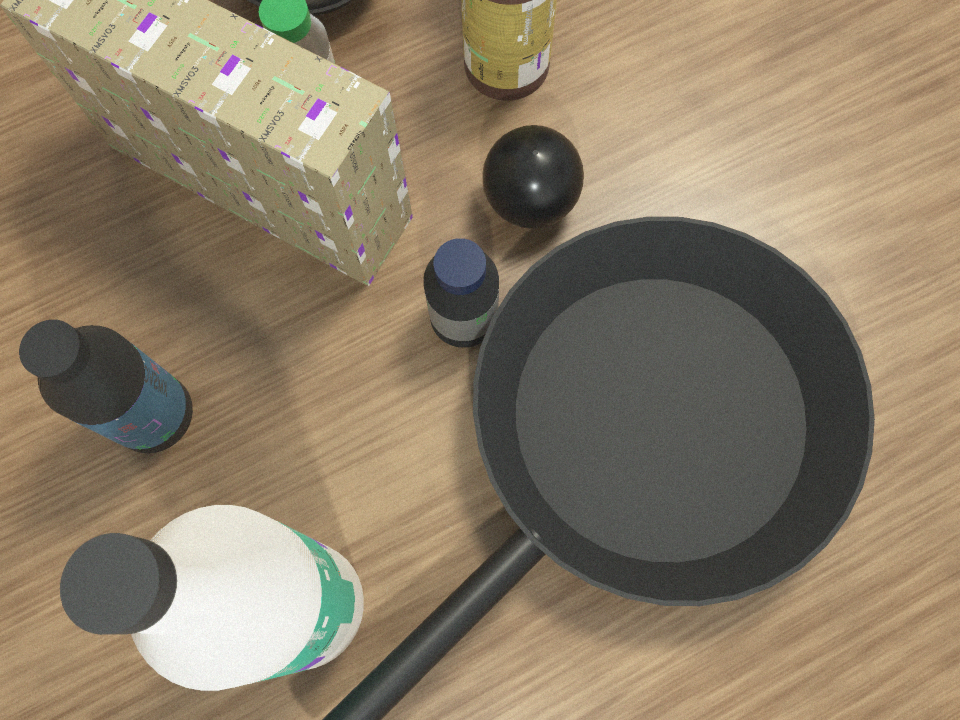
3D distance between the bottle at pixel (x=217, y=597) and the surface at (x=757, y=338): 40 cm
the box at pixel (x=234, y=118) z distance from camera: 48 cm
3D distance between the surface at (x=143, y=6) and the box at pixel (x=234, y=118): 9 cm
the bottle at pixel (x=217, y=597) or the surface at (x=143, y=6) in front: the bottle at pixel (x=217, y=597)
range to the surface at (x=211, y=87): 49 cm
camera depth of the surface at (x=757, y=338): 61 cm
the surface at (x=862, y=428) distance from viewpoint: 56 cm
